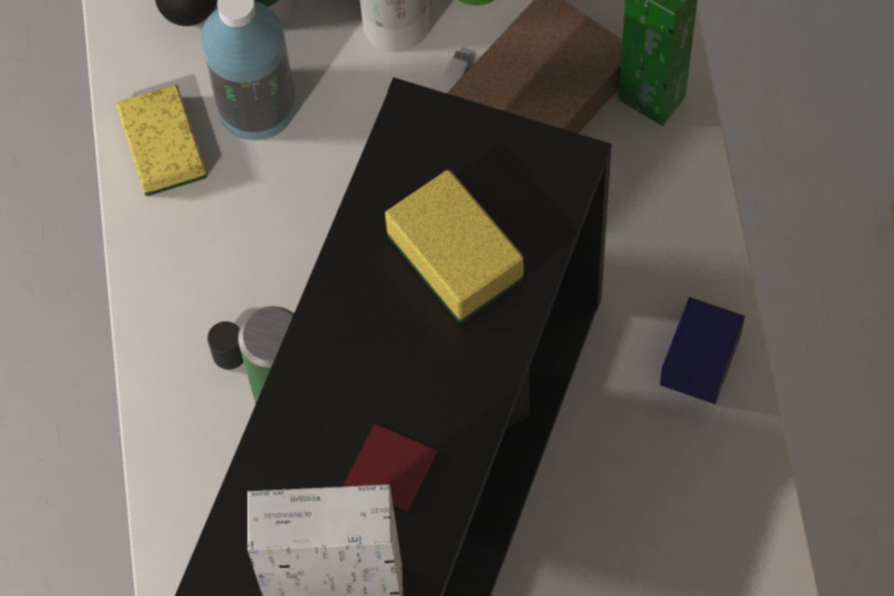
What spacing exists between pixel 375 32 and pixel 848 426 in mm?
973

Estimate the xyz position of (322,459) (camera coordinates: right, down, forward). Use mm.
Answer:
(-88, 114, 1743)

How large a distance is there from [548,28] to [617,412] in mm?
352

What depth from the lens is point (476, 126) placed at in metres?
1.848

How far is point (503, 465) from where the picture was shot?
2026 millimetres

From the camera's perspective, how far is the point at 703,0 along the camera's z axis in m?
3.137

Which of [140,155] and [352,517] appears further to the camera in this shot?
[140,155]

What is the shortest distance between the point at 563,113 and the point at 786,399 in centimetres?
88.7

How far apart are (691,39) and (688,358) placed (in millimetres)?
273

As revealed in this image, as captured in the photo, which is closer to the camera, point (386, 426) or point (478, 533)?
point (386, 426)

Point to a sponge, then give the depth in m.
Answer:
(454, 246), 1.765 m

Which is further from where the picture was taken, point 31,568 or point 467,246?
point 31,568

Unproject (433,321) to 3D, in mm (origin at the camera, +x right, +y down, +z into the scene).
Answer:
(-10, 17, 1784)

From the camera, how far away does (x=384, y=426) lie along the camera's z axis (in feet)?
5.748

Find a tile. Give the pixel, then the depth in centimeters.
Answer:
(392,466), 173.6 centimeters

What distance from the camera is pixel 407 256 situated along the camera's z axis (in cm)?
179.6

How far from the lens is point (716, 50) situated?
3107mm

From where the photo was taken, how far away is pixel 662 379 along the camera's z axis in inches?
80.65

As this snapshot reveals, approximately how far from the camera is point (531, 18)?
2165 millimetres
